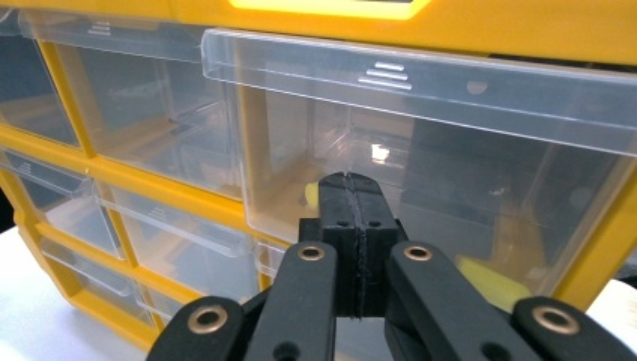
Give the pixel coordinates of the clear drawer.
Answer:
[419, 158]

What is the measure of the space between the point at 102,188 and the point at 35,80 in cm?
7.1

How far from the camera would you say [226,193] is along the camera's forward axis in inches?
6.43

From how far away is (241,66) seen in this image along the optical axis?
4.18 inches

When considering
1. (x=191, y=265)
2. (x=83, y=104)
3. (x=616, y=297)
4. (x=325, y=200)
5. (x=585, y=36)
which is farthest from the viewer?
(x=616, y=297)

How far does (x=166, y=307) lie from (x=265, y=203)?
16.1cm

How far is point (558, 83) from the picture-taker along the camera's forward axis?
2.41 inches

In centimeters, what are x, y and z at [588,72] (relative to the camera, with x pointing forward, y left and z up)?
(5.9, -4.9, 2.0)

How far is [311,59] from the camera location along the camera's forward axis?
0.313 feet

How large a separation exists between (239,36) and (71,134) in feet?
0.527

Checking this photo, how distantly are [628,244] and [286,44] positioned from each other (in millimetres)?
109

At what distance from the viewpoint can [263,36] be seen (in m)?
0.098

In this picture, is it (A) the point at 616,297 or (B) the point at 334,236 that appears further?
(A) the point at 616,297

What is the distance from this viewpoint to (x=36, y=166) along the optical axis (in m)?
0.221

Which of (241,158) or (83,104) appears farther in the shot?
(83,104)

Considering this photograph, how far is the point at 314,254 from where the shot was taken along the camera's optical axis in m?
0.074

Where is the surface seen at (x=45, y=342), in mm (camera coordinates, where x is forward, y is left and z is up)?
(321, 269, -160)

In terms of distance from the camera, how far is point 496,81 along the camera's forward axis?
0.065m
